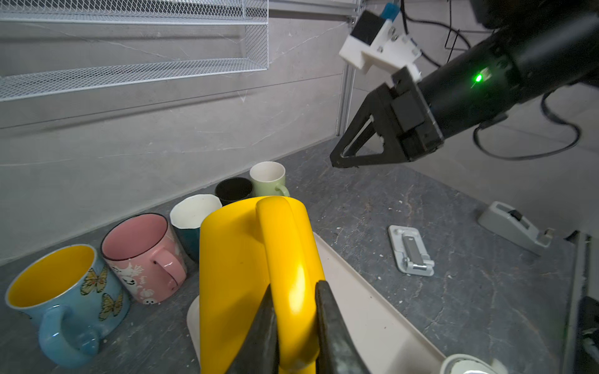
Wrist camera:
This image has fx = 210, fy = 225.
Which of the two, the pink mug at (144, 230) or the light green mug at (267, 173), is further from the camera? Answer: The light green mug.
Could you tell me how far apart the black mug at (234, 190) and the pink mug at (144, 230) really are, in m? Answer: 0.177 m.
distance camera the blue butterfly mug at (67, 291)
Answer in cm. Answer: 25.2 cm.
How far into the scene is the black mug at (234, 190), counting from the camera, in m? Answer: 0.478 m.
